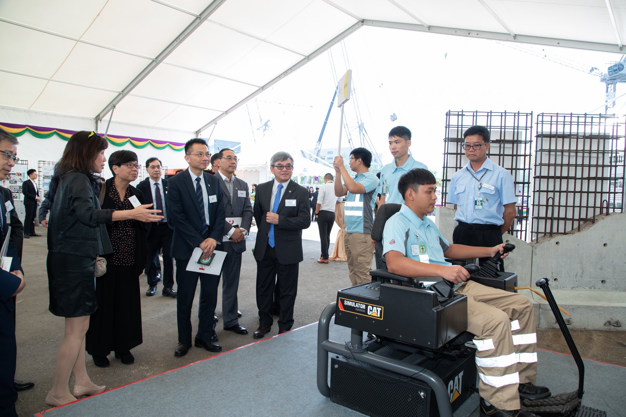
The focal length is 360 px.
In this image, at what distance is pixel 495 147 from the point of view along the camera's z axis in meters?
4.71

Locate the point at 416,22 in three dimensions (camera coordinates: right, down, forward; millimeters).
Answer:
(1772, -3189, 6121)

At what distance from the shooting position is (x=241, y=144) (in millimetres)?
16438

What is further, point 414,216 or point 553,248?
point 553,248

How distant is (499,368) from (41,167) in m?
11.5

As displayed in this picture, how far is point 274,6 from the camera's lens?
672 cm

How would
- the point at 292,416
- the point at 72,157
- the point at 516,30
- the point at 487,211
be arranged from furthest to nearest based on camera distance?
the point at 516,30 > the point at 487,211 > the point at 72,157 > the point at 292,416

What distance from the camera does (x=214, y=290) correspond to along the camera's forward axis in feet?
9.87

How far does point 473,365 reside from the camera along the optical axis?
7.03ft

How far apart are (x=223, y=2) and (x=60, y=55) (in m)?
3.55

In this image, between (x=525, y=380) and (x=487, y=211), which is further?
(x=487, y=211)

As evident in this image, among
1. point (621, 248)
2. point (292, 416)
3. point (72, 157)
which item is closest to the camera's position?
point (292, 416)

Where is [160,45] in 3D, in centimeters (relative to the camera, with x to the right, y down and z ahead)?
(-315, -337, 741)

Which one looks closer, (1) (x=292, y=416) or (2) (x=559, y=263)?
(1) (x=292, y=416)

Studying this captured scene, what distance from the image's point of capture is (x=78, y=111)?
9.34 metres

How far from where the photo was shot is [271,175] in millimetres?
15867

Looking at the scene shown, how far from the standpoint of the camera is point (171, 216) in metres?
2.93

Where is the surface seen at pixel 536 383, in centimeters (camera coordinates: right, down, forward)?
(148, 116, 237)

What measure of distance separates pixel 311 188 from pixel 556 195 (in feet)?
42.7

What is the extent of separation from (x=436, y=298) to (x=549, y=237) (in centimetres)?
343

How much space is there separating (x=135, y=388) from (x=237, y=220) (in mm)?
1825

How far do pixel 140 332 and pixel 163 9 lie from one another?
5.85 metres

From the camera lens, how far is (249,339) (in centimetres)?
343
